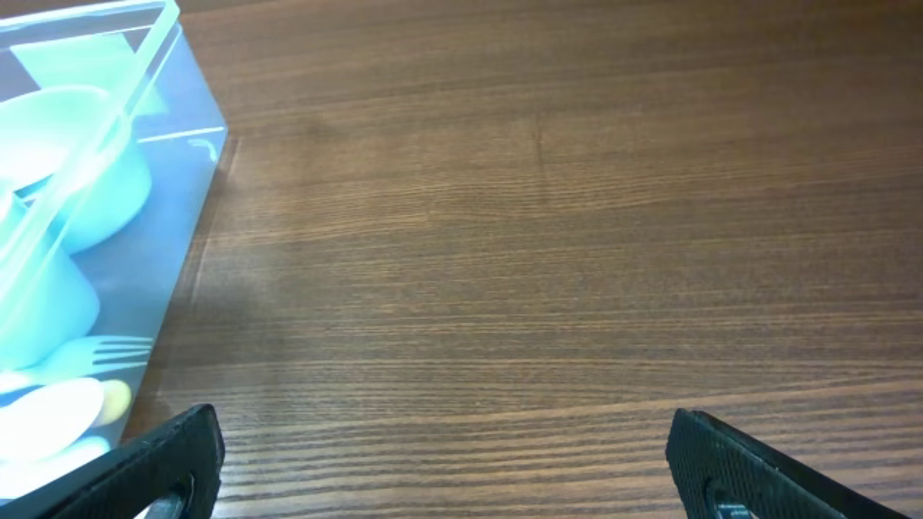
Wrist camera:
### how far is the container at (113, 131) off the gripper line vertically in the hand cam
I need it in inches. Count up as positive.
+1.3

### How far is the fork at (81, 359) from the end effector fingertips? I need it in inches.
8.7

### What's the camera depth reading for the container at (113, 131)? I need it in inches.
9.1

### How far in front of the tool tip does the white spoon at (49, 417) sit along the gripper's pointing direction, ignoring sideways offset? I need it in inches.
3.4

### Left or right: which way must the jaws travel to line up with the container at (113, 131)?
left

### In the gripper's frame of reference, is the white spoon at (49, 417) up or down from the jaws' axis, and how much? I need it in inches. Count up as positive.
-3.2

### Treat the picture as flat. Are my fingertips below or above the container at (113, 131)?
below

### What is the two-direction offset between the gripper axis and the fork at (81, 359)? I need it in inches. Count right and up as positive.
(-7.1, -2.6)

